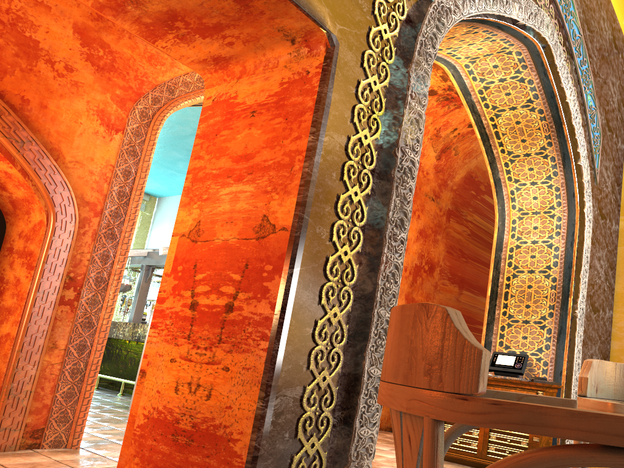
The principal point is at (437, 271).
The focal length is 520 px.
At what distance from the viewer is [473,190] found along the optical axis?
1048 cm

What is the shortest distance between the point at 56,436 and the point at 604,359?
21.3 feet

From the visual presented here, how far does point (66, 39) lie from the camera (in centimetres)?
451

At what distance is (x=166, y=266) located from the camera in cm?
313

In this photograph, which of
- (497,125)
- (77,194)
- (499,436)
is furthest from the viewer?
(497,125)

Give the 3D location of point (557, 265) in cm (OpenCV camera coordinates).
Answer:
(150, -6, 645)

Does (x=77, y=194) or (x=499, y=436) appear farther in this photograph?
(x=499, y=436)

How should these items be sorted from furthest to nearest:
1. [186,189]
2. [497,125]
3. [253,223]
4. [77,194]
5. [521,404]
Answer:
[497,125]
[77,194]
[186,189]
[253,223]
[521,404]

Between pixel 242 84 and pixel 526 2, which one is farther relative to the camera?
pixel 526 2

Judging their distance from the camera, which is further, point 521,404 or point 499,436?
point 499,436

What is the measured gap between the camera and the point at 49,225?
4415 millimetres

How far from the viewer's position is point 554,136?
6135mm

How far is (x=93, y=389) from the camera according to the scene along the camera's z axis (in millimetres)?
4651

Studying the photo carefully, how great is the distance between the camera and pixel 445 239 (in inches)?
389

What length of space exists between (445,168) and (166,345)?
7.18 meters

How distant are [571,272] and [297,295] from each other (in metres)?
4.42

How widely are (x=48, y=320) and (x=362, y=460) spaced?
3335 mm

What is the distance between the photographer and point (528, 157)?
21.2 feet

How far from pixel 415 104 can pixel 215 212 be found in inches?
53.2

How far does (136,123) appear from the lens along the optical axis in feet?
16.4

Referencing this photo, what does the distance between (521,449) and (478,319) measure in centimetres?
541

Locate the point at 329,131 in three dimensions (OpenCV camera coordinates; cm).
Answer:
(-58, -74, 276)

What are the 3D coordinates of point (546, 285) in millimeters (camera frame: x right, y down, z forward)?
(1364, 178, 6472)
